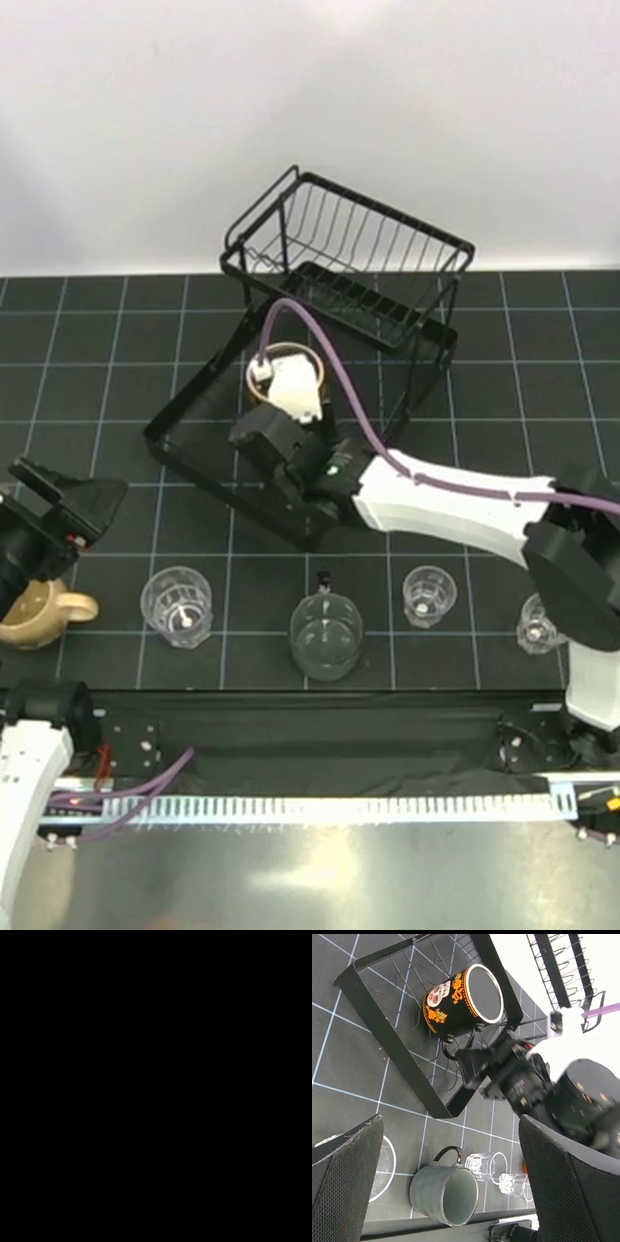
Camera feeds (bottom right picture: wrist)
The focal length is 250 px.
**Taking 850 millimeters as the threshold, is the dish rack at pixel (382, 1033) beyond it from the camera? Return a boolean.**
false

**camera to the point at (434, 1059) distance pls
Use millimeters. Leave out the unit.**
509

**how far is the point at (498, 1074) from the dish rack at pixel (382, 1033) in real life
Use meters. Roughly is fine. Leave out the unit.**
0.18

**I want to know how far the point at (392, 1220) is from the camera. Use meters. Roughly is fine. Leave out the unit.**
0.40

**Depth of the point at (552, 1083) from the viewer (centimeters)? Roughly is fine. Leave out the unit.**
33

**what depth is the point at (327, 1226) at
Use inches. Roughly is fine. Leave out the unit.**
3

